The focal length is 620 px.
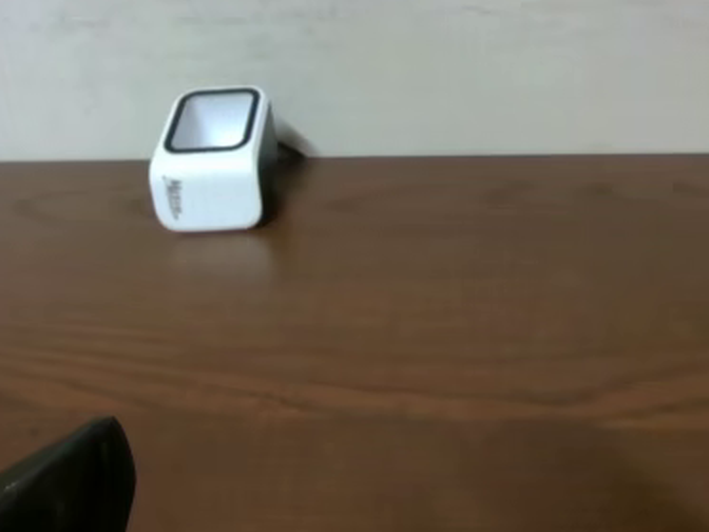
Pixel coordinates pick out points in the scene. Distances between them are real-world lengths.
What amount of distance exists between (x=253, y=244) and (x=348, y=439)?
21.8cm

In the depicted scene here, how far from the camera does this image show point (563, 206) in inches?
19.16

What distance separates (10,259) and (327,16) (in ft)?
1.084

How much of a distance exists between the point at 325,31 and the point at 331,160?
4.81 inches

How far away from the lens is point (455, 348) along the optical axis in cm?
36.2

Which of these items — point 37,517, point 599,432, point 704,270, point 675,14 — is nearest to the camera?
point 37,517

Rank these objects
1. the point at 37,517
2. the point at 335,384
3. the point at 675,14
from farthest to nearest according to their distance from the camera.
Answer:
1. the point at 675,14
2. the point at 335,384
3. the point at 37,517

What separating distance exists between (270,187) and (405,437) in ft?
0.952

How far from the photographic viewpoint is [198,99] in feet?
1.776

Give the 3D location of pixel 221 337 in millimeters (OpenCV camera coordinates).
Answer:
(-82, 44, 400)

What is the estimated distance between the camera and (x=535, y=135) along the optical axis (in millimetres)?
566

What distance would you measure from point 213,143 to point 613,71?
1.146 feet

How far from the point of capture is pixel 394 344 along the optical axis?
0.373 meters

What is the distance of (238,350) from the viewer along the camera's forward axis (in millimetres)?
388

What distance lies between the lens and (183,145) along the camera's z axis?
0.509 metres

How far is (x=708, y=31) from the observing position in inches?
18.93

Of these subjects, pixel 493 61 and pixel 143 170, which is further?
pixel 143 170

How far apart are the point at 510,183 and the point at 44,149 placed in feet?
1.647

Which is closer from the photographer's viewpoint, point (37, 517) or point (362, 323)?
point (37, 517)

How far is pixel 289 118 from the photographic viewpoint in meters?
0.614

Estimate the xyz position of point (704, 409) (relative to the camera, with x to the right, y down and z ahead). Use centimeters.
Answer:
(17.8, 7.3, 29.9)

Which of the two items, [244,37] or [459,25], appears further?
[244,37]

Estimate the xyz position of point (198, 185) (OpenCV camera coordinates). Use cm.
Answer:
(-12.0, -6.4, 49.5)
